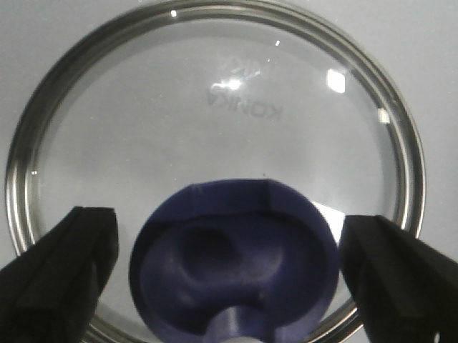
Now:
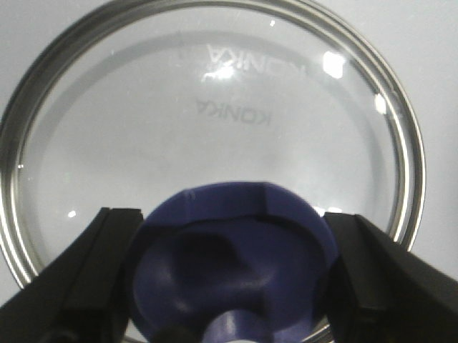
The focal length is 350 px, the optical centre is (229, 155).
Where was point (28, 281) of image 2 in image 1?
hidden
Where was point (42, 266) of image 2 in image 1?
hidden
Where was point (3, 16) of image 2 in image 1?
out of view
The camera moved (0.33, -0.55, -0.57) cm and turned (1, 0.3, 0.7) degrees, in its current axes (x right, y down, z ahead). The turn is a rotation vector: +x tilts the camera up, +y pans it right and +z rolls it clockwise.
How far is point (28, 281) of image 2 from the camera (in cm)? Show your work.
In image 1: hidden, so can't triangulate
Depth by eye ≈ 14.4 cm
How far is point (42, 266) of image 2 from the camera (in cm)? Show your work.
In image 1: hidden, so can't triangulate
Depth by eye ≈ 15.2 cm
